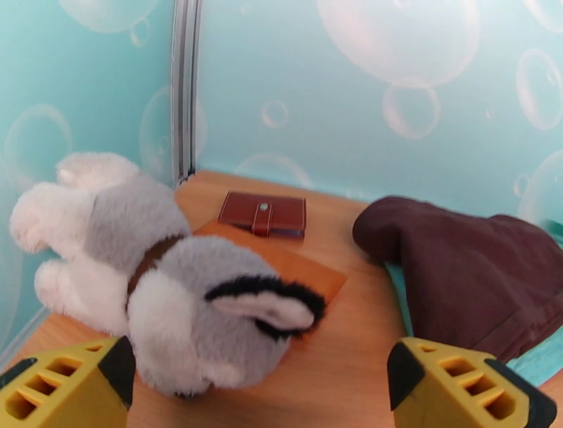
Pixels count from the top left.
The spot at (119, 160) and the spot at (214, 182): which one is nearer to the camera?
spot at (119, 160)
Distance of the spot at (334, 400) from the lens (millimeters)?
181
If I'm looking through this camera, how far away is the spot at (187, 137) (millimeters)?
520
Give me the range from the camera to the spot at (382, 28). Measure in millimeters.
361
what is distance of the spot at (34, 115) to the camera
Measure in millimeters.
221
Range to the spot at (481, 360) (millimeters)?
58
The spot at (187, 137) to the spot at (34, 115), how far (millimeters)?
318
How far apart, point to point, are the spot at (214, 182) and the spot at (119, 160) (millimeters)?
243
